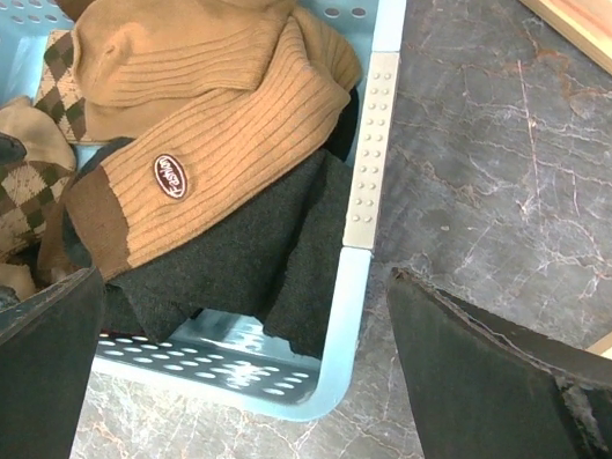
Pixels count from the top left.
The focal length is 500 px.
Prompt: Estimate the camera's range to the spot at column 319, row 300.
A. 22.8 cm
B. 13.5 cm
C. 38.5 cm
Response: A

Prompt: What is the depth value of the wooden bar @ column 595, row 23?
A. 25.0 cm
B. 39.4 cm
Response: A

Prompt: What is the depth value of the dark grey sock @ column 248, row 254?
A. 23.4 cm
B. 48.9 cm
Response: A

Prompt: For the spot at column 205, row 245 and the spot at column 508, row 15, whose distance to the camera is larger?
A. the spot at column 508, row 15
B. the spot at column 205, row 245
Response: A

